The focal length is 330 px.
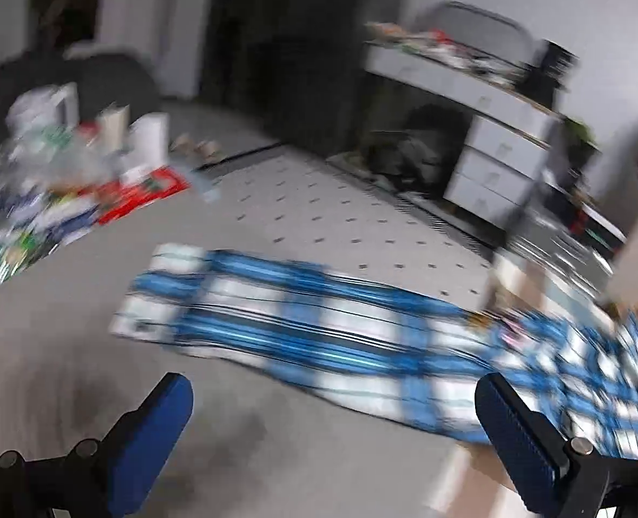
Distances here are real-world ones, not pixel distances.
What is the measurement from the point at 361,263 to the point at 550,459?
1052 mm

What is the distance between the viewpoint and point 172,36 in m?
1.91

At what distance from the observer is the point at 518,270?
1.545 feet

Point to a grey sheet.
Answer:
(279, 481)

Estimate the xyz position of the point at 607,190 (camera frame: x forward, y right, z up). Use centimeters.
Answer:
(127.8, 155.4, 41.7)

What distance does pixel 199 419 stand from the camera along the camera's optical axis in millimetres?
199

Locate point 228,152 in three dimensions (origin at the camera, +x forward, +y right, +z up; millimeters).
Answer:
(1601, -463, 548)

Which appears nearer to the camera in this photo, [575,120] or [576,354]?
[576,354]

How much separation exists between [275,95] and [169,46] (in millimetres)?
1157

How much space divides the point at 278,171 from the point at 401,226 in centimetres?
61.8

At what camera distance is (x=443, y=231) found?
1.37 m

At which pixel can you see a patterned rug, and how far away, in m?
[333,216], 1.296 m

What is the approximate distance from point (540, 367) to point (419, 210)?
124.0cm

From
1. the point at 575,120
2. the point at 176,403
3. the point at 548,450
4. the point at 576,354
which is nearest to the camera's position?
the point at 548,450

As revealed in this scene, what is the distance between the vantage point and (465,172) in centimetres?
139.0

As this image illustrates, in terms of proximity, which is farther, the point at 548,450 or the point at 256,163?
the point at 256,163

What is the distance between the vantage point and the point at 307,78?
1.57 m

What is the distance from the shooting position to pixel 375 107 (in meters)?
1.66

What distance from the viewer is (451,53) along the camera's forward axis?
122.7 cm
